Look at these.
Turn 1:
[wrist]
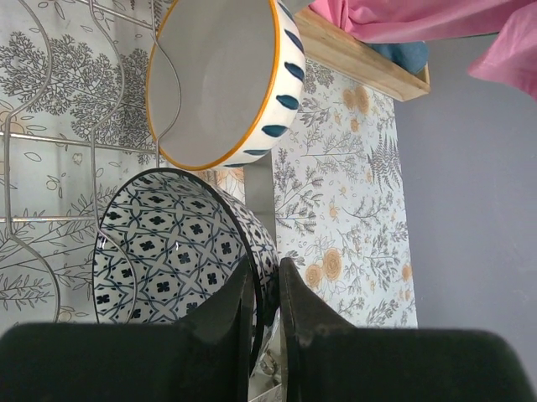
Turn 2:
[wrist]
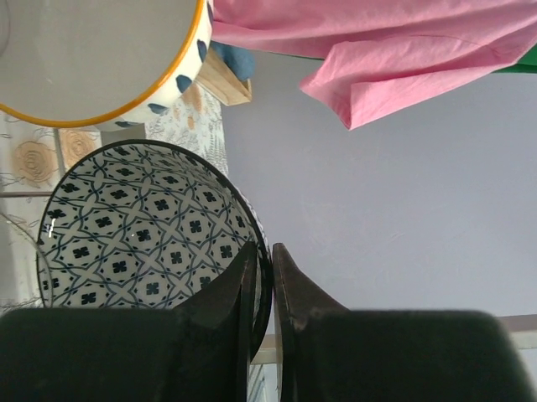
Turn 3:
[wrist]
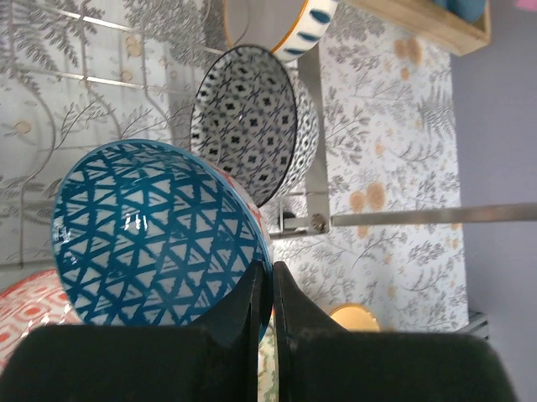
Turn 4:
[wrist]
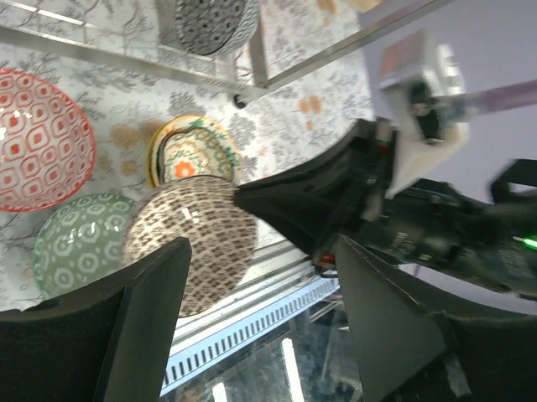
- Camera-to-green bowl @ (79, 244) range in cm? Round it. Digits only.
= 33
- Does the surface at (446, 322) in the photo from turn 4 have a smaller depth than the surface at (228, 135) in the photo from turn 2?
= yes
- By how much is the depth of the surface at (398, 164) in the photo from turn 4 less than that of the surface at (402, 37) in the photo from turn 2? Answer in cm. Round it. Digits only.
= 18
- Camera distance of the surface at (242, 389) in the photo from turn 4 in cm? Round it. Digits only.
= 46
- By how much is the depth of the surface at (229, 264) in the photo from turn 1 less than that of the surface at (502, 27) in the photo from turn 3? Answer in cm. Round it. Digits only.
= 39
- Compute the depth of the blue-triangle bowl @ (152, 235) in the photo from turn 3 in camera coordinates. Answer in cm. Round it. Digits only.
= 18
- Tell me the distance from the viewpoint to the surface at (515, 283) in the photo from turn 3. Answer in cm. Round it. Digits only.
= 58
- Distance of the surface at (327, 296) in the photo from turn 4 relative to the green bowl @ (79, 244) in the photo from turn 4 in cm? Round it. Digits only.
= 44
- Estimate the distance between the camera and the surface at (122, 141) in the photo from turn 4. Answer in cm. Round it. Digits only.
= 38
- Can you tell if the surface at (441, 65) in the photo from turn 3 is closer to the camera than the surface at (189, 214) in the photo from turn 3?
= no
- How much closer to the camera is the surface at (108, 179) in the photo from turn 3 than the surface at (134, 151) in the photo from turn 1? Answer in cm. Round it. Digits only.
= 8
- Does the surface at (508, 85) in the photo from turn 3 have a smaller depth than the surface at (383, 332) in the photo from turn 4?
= no
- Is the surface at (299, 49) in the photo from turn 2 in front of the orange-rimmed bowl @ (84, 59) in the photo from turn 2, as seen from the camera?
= no
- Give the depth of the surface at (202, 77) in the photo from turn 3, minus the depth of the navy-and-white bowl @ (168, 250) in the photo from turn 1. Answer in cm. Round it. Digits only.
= 12
